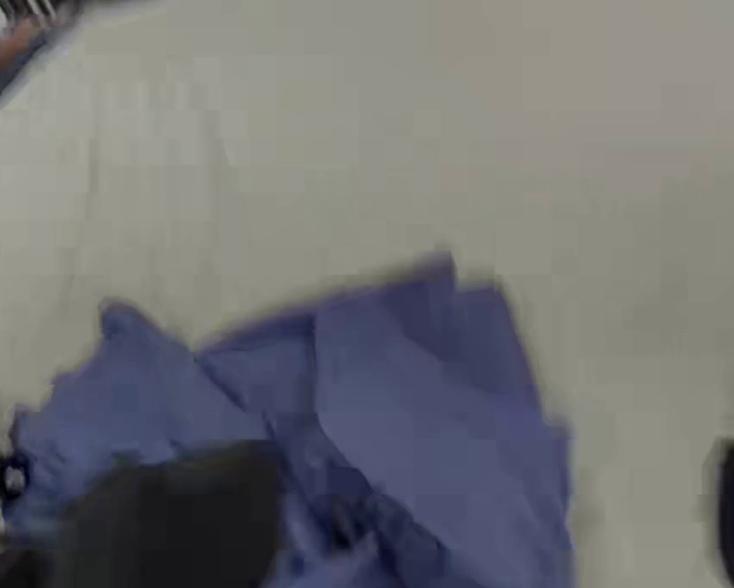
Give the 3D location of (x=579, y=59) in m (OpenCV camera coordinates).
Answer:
(0.184, -0.210, 0.371)

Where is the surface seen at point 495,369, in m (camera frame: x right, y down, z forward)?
(0.071, 0.044, 0.270)

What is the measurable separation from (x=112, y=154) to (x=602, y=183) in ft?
1.692

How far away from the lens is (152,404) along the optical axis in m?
0.334

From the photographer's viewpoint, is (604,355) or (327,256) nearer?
(604,355)

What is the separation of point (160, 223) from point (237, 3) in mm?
398

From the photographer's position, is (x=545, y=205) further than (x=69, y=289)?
No

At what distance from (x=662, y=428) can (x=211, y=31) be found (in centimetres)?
68.2

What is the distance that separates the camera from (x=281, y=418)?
0.305 m

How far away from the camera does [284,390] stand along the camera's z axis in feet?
1.032

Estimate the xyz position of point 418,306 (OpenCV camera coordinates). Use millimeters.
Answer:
(32, 8, 301)

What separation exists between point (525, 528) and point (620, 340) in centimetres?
12.2

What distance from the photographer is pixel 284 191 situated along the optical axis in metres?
0.398

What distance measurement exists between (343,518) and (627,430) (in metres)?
0.164

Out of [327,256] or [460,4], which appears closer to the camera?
[327,256]

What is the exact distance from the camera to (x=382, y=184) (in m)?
0.369

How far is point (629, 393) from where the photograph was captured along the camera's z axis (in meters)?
0.242

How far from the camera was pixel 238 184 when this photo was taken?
1.381 ft

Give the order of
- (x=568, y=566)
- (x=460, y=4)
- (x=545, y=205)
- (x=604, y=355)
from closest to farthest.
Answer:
(x=568, y=566) < (x=604, y=355) < (x=545, y=205) < (x=460, y=4)

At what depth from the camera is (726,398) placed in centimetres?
21.8

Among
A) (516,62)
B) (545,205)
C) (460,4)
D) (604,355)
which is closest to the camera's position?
(604,355)

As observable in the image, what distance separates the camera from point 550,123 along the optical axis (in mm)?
346

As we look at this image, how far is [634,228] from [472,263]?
0.111 m
